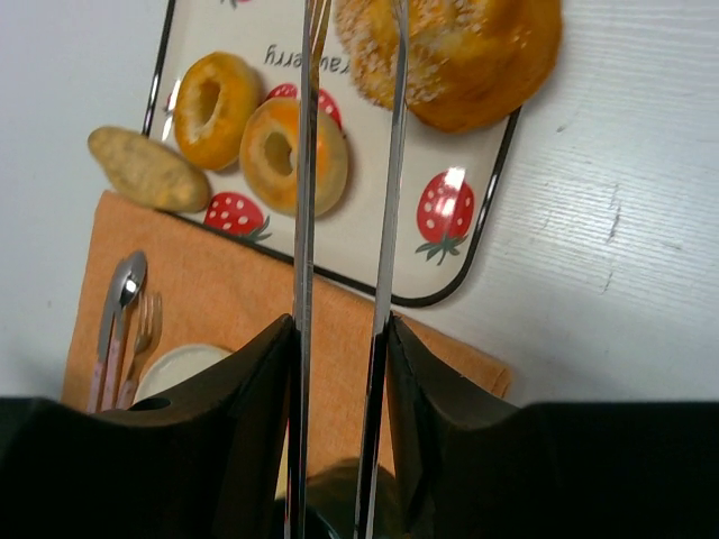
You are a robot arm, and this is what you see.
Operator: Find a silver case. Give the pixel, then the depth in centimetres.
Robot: Not in view.
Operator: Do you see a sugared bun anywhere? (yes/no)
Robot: Yes.
